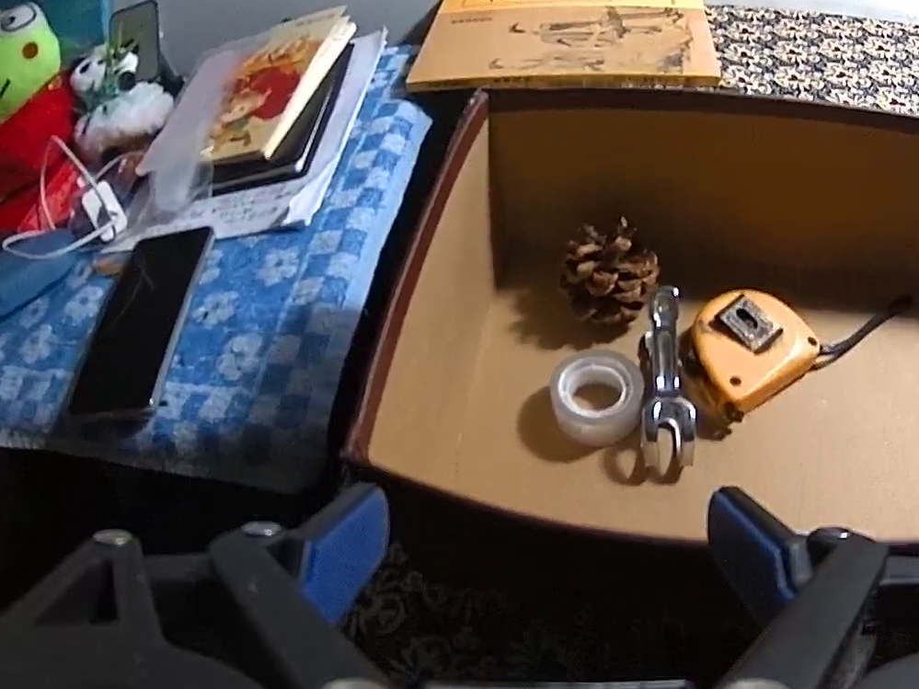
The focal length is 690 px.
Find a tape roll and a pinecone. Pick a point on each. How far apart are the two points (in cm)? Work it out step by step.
Tape roll: at (595, 427), depth ≈ 29.3 cm
Pinecone: at (611, 278), depth ≈ 31.7 cm
Offset in the image plane ≈ 6.6 cm
Depth offset = 31.7 - 29.3 = 2.4 cm
Total distance = √(offset in the image plane² + depth offset²) = √(6.6² + 2.4²) = 7.0 cm
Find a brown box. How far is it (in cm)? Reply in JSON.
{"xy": [831, 211], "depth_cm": 32.9}
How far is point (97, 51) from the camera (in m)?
0.477
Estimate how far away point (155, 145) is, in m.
0.467
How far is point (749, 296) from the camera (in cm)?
32.6
